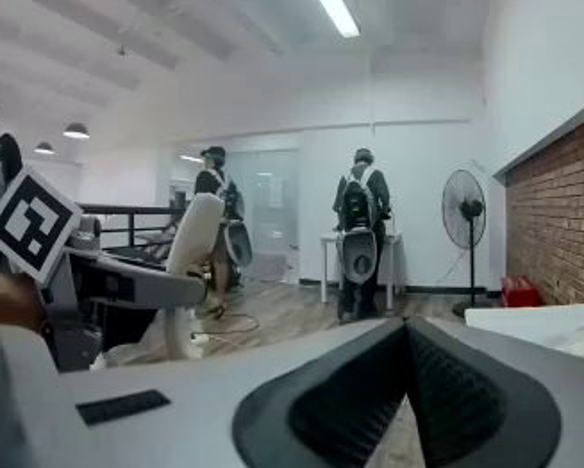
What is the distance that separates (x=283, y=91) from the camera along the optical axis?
3.84 m

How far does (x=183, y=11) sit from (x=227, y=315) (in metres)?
3.67

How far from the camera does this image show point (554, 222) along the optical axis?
1.06m

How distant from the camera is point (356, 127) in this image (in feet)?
10.71

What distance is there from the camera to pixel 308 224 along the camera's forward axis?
12.332ft

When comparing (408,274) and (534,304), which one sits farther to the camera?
(408,274)

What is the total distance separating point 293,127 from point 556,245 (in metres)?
3.51

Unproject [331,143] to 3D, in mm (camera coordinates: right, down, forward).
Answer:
(474, -1191, 3480)

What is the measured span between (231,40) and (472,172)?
3.96 meters

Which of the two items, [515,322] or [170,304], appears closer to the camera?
[170,304]

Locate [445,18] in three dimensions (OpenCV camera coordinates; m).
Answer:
(1.503, -2.406, 2.057)

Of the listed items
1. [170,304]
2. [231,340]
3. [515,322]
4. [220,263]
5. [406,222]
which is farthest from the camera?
[220,263]

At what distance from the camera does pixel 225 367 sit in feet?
0.29

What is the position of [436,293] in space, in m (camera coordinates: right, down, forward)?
(1.636, 0.771, 2.879)

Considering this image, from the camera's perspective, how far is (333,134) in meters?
3.46

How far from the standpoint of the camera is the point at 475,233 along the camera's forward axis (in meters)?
2.26

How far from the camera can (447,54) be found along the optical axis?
2.52 metres

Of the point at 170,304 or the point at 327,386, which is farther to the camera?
the point at 170,304

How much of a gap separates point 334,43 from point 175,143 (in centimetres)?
348.8

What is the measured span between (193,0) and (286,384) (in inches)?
159.96

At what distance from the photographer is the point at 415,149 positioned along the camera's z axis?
2864 millimetres

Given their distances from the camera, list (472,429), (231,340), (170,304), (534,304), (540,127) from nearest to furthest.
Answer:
(472,429)
(170,304)
(540,127)
(534,304)
(231,340)

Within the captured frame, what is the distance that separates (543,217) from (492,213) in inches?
51.40
